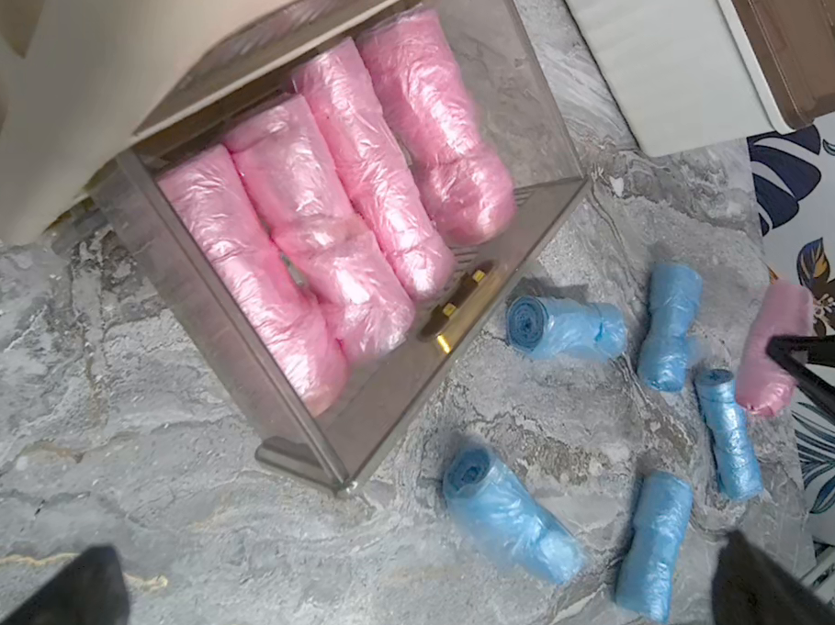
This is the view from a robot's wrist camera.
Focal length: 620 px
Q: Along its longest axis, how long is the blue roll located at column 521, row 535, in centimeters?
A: About 10.5 centimeters
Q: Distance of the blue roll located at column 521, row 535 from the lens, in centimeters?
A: About 38.1 centimeters
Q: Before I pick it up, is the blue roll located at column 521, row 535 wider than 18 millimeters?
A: Yes
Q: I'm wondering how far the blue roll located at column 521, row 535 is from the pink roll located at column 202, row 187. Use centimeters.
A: About 28.6 centimeters
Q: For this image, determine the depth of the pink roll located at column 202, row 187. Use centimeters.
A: About 21.9 centimeters
